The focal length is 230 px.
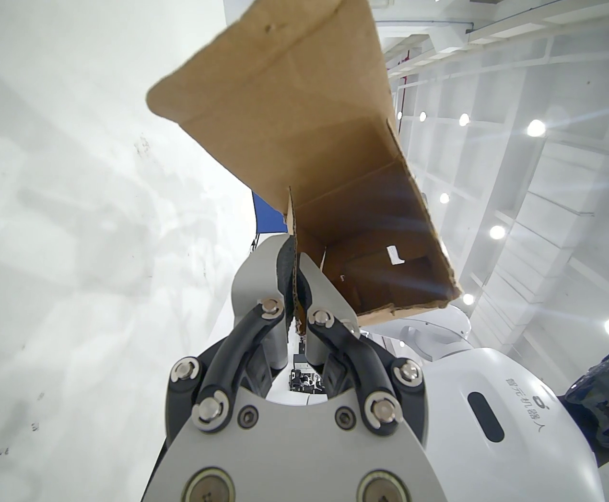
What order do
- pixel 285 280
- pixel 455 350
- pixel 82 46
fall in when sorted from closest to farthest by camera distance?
pixel 285 280 → pixel 82 46 → pixel 455 350

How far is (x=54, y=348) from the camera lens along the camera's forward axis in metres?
0.130

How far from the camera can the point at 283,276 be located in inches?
4.29

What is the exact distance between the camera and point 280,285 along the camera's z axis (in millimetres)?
103

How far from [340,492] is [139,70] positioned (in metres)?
0.346

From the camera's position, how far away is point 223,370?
67 mm

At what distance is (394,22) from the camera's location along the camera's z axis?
480.3cm

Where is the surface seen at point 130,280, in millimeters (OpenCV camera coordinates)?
(-163, 28, 204)

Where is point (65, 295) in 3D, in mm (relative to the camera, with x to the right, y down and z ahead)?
(-165, 30, 142)

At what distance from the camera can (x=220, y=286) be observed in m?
0.422

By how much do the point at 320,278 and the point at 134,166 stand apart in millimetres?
226

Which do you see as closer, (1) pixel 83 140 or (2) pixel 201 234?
(1) pixel 83 140

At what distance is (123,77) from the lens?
0.660 ft

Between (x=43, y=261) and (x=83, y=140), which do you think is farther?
(x=83, y=140)

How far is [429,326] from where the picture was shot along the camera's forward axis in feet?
1.732

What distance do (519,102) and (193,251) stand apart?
19.449 feet

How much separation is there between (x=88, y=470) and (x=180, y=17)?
51.3 centimetres
